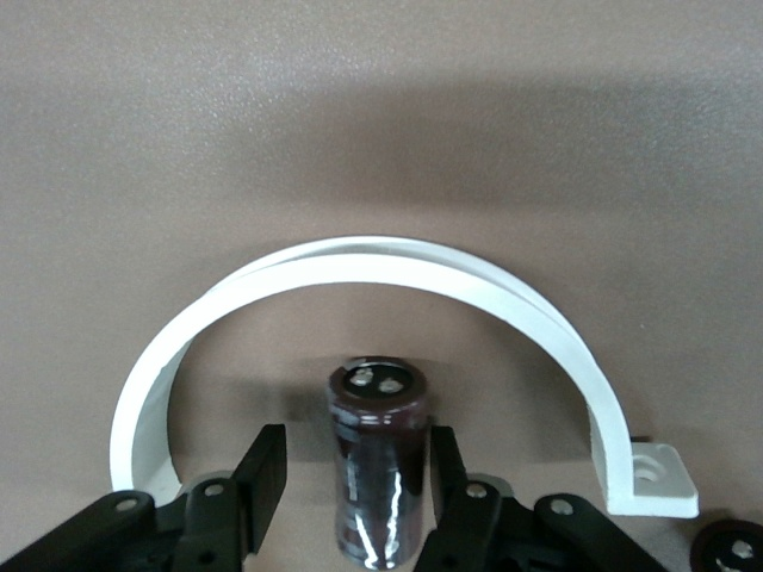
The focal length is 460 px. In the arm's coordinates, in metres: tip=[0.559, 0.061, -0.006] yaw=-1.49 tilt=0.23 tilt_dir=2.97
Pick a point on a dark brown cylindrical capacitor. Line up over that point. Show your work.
Dark brown cylindrical capacitor: pixel (379, 465)
Spot straight below the gripper: (356, 465)
Gap right in the image ≈ 0.011 m
Gap up in the image ≈ 0.020 m
Image right, in the arm's axes = (cos(yaw), sin(yaw)) = (cos(-1.49), sin(-1.49)) = (0.081, -0.997)
Image up, in the arm's axes = (-sin(yaw), cos(yaw)) = (0.997, 0.081)
Move = gap right · image right + gap up · image up = 0.011 · (0.081, -0.997) + 0.020 · (0.997, 0.081) = (0.021, -0.009) m
New position = tip + move = (0.559, 0.061) + (0.021, -0.009) = (0.580, 0.052) m
Length of the move = √(0.021² + (-0.009)²) = 0.023 m
Lined up already (within 0.02 m)? 0.023 ≥ 0.02, so no
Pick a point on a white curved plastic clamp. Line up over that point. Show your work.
White curved plastic clamp: pixel (358, 262)
Spot straight below the gripper: (356, 465)
Gap right in the image ≈ 0.007 m
Gap up in the image ≈ 0.081 m
Image right, in the arm's axes = (cos(yaw), sin(yaw)) = (cos(-1.49), sin(-1.49)) = (0.081, -0.997)
Image up, in the arm's axes = (-sin(yaw), cos(yaw)) = (0.997, 0.081)
Move = gap right · image right + gap up · image up = 0.007 · (0.081, -0.997) + 0.081 · (0.997, 0.081) = (0.081, 0.000) m
New position = tip + move = (0.559, 0.061) + (0.081, 0.000) = (0.640, 0.061) m
Length of the move = √(0.081² + 0.000²) = 0.081 m
Lined up already (within 0.02 m)? 0.081 ≥ 0.02, so no
